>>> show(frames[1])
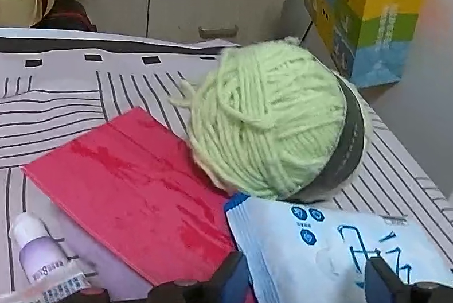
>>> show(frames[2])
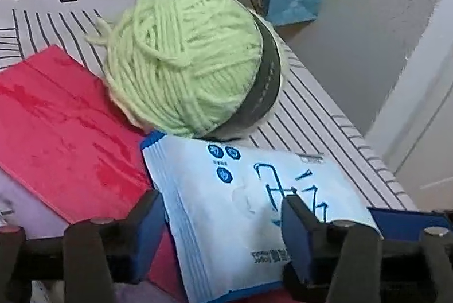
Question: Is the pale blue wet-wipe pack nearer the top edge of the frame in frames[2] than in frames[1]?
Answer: yes

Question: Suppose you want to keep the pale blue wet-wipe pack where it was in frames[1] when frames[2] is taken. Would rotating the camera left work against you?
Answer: no

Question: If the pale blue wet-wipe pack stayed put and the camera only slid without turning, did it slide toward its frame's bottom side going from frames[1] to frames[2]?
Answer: yes

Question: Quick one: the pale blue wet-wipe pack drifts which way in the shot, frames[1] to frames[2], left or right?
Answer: left

